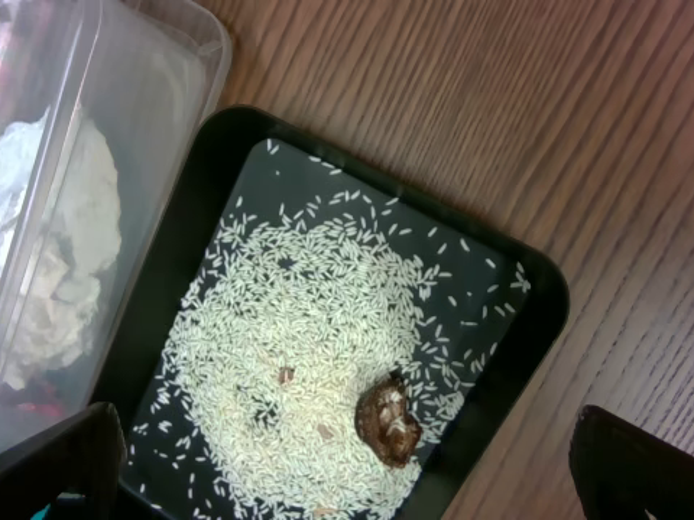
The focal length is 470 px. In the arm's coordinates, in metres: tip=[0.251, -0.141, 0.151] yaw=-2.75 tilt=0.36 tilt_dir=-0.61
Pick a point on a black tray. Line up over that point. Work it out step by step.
Black tray: pixel (234, 135)
Spot straight below the gripper: (405, 286)
Offset right in the picture ≈ -0.088 m
Offset up in the picture ≈ 0.078 m
Picture right, in the arm's axes = (cos(yaw), sin(yaw)) = (cos(-2.75), sin(-2.75)) = (-0.924, -0.382)
Picture up, in the arm's axes = (-sin(yaw), cos(yaw)) = (0.382, -0.924)
Move = offset right * picture right + offset up * picture up = -0.088 * (-0.924, -0.382) + 0.078 * (0.382, -0.924) = (0.111, -0.038) m
New position = tip + move = (0.251, -0.141) + (0.111, -0.038) = (0.362, -0.179) m
Length of the move = sqrt(0.111^2 + (-0.038)^2) = 0.117 m
Lined up before the move (within 0.02 m)? 0.117 >= 0.02, so no
